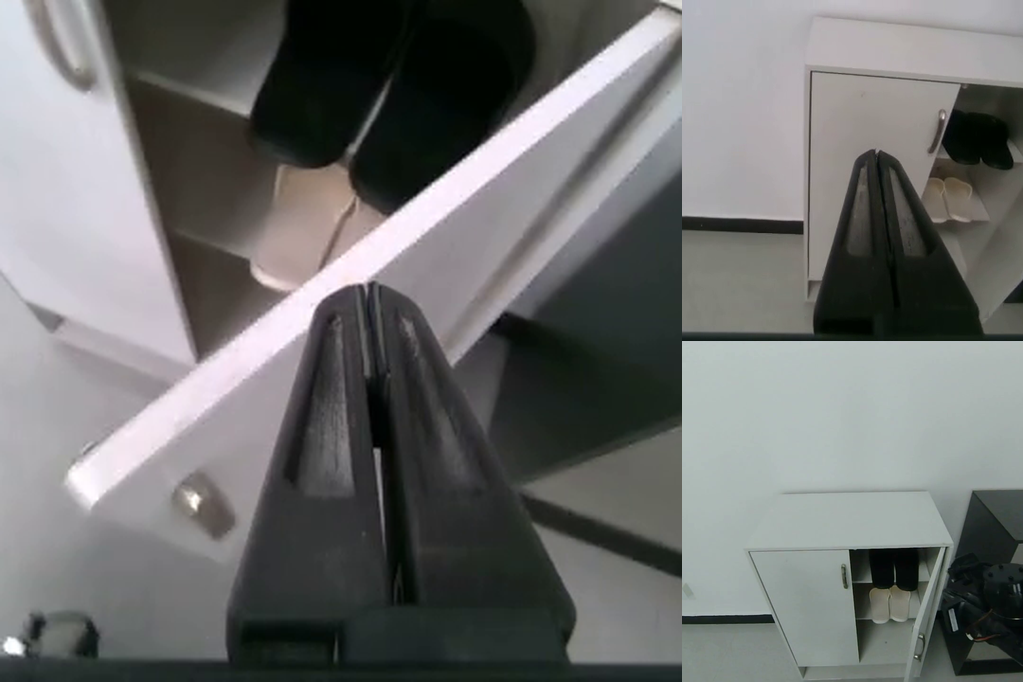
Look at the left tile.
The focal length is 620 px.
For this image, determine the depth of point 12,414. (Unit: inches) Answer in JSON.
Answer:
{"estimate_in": 37.0}
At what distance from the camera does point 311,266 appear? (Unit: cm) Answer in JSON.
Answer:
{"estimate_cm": 66.0}
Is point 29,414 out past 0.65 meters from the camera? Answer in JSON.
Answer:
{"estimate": true}
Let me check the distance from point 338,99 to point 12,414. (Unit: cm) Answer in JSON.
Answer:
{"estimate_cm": 76.4}
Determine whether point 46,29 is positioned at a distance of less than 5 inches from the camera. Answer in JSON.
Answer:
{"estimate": false}
